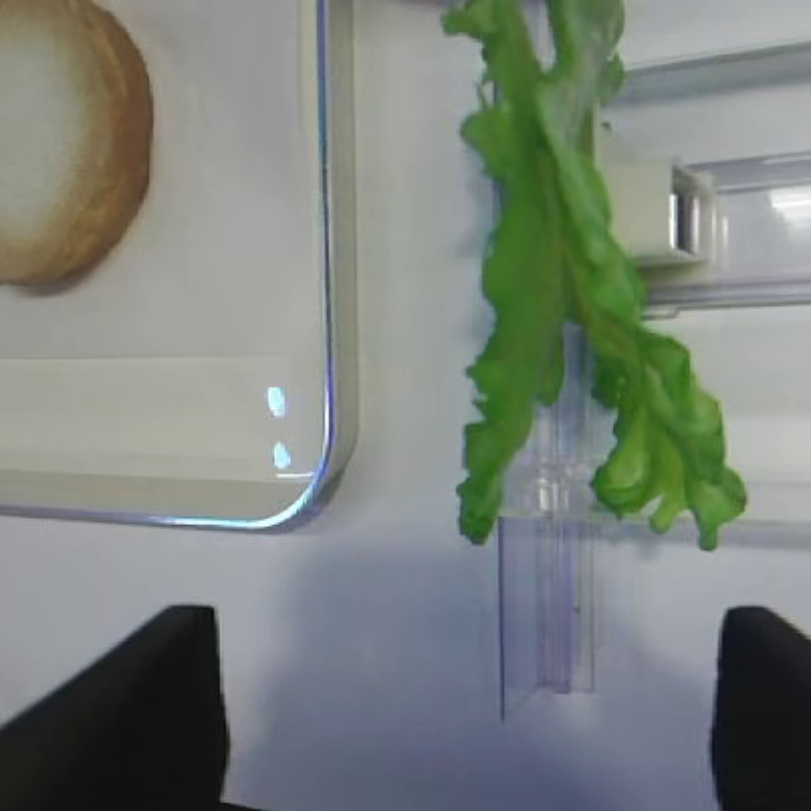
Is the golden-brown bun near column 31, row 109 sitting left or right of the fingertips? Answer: My answer: left.
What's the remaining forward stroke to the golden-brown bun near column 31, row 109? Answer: Approximately 22.4 cm.
